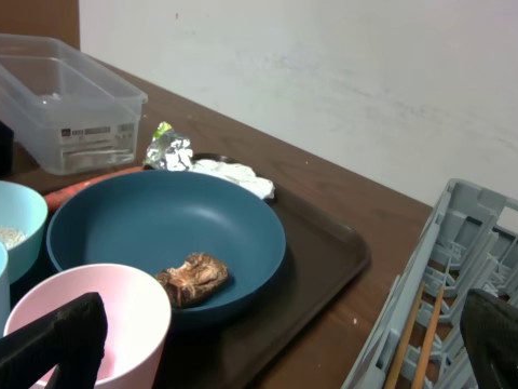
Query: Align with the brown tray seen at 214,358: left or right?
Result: Left, as far as I can tell.
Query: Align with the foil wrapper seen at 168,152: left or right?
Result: Left, as far as I can tell.
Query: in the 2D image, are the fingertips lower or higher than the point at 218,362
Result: In the 2D image, the fingertips appear higher than the point at 218,362.
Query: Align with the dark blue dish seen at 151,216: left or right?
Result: Left, as far as I can tell.
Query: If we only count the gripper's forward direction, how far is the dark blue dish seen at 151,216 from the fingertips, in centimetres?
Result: I'd say 26.4 cm.
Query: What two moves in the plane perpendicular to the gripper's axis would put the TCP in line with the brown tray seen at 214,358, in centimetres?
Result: Shift 5.4 cm left and 15.4 cm down.
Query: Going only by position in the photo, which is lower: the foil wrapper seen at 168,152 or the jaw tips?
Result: The jaw tips are lower in the photo.
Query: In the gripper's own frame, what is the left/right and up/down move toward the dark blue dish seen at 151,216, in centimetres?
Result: You'd move 14.6 cm left and 11.1 cm down.
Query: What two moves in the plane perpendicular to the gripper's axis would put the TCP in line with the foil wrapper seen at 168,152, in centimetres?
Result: It's 15.7 cm left and 7.5 cm down.
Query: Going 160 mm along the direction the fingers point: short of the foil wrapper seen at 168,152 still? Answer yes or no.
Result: yes
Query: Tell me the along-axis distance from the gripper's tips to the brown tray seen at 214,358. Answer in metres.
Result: Approx. 0.118 m.
